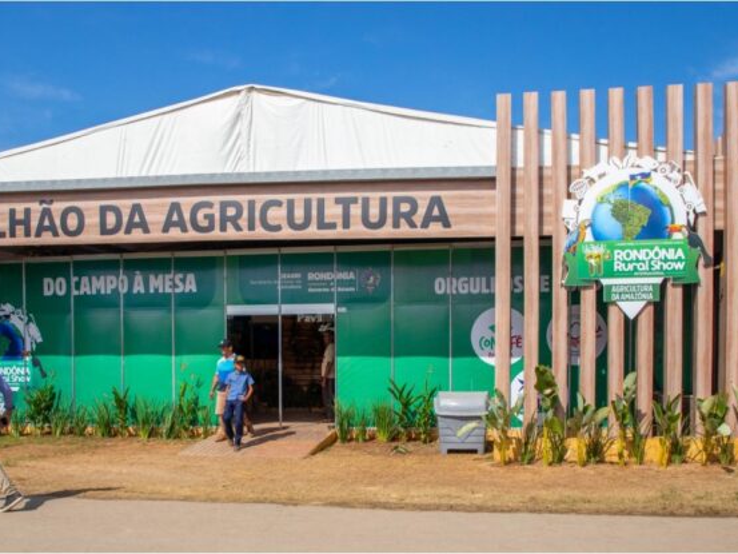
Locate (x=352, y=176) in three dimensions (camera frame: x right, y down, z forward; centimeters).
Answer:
(-25, -152, 1314)

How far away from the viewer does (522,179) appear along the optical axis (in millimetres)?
12693

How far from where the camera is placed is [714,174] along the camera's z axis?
1245 cm

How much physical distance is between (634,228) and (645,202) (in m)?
0.41

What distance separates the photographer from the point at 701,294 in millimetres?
12190

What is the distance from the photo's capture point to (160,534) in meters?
7.41

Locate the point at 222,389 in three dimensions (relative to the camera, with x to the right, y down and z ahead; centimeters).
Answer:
(-228, 174, 1335)

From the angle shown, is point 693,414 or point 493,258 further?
point 493,258

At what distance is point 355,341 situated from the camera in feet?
48.7

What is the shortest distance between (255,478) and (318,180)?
4809mm

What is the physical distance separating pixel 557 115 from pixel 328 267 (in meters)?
4.73

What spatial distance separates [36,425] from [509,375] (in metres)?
8.26

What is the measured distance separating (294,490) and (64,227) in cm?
678

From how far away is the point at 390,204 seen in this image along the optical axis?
13.1 m

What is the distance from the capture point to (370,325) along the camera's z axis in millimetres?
14805

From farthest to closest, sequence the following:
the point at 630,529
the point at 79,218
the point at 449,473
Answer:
the point at 79,218
the point at 449,473
the point at 630,529

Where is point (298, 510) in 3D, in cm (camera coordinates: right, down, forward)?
(-68, 224, 831)

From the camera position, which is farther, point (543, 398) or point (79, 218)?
point (79, 218)

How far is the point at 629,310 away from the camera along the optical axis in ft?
40.2

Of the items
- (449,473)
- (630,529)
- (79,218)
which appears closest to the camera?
(630,529)

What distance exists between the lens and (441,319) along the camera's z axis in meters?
14.7

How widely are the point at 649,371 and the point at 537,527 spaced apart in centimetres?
509
